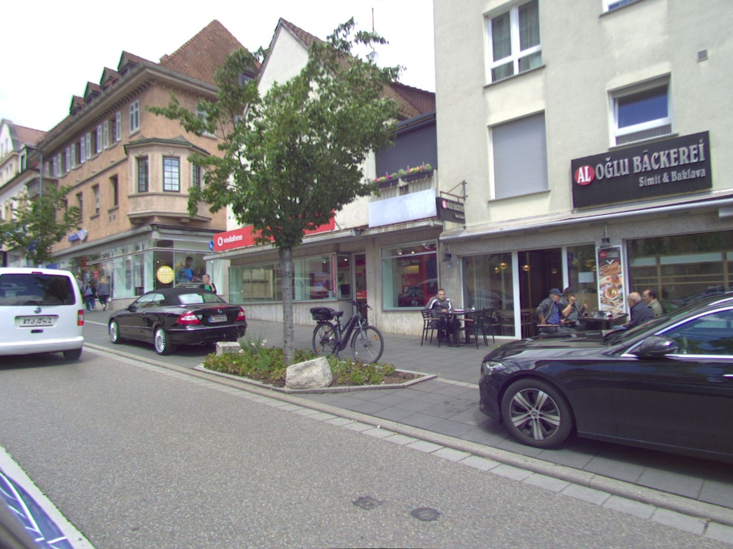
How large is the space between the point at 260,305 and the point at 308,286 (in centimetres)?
240

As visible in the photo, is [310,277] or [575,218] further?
[310,277]

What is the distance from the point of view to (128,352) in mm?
10623

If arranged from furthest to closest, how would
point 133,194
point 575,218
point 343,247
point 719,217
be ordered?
point 133,194
point 343,247
point 575,218
point 719,217

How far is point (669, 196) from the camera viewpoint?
8346 millimetres

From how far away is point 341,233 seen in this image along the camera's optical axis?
12.9 metres

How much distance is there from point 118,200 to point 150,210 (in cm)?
387

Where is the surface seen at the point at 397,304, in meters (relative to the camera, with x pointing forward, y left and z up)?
(14.23, -0.98, -0.91)

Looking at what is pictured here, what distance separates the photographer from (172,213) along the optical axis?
20.4 metres

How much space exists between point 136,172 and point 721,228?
69.7 feet

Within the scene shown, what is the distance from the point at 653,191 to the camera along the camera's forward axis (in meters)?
8.46

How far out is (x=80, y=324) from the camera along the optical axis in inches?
334

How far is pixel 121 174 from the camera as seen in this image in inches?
893

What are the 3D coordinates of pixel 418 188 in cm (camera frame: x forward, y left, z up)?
(1241, -142, 227)

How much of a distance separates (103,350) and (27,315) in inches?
124

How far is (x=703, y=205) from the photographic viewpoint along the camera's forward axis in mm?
7787

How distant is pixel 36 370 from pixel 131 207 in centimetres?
1394

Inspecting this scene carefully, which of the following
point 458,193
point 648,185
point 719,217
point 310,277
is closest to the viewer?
point 719,217

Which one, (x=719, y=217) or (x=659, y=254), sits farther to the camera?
(x=659, y=254)

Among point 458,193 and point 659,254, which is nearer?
point 659,254

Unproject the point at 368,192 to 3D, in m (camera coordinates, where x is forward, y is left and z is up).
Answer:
(8.80, -0.05, 1.53)

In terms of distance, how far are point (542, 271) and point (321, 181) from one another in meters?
10.3

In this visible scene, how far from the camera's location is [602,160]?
29.9ft
